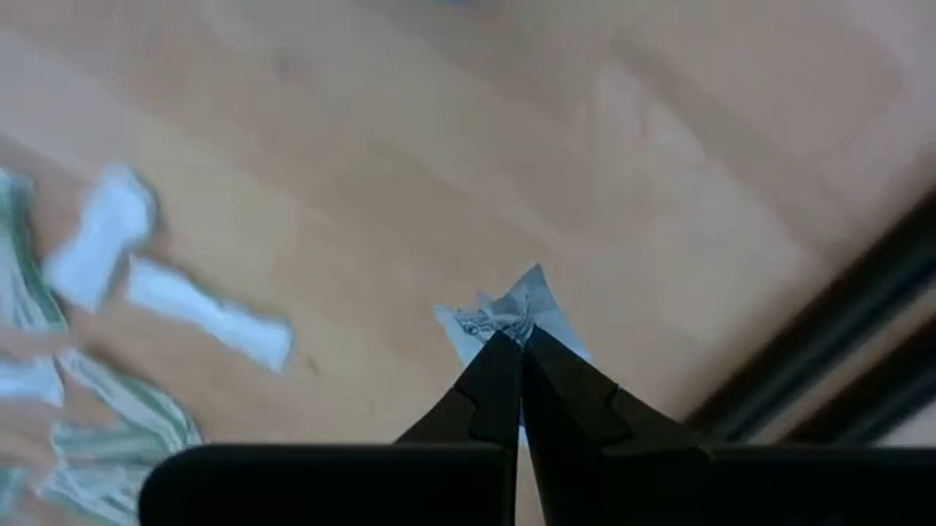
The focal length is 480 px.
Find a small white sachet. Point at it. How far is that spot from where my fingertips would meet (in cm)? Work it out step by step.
Where the fingertips would meet: pixel (514, 347), depth ≈ 10.9 cm
Small white sachet: pixel (164, 292), depth ≈ 24.8 cm
Ahead = object depth − fingertip depth = 24.8 − 10.9 = 13.9 cm
Right of the fingertips ≈ -17.1 cm
Down from the fingertips ≈ -0.5 cm
Distance = √(ahead² + right² + down²) = √(13.9² + (-17.1)² + (-0.5)²) = 22.0 cm
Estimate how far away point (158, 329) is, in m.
0.259
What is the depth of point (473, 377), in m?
0.077
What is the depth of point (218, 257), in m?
0.240
